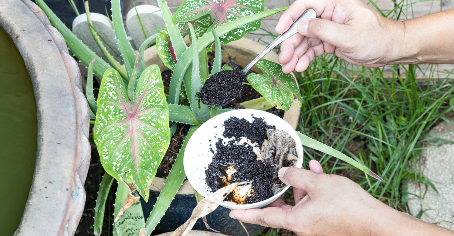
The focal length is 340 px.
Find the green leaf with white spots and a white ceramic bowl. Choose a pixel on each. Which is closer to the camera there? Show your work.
Green leaf with white spots: at (132, 127), depth ≈ 38.1 cm
White ceramic bowl: at (205, 156), depth ≈ 44.3 cm
Compare the depths: 38.1 < 44.3
Answer: green leaf with white spots
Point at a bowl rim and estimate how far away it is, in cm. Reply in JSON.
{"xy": [219, 123], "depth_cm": 44.7}
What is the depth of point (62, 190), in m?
0.294
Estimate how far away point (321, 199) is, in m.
0.371
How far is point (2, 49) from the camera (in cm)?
38.4
